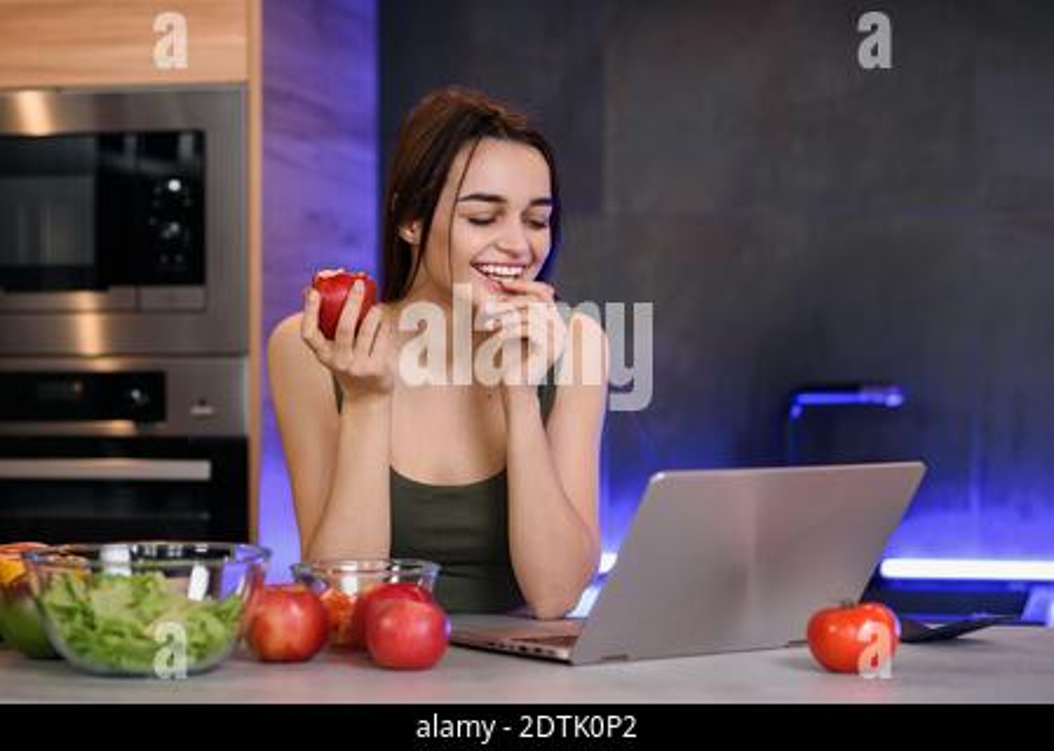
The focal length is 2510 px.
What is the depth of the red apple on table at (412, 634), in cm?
217.7
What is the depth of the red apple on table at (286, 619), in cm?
221.2
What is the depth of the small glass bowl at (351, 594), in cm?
230.8
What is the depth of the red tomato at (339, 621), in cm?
228.7
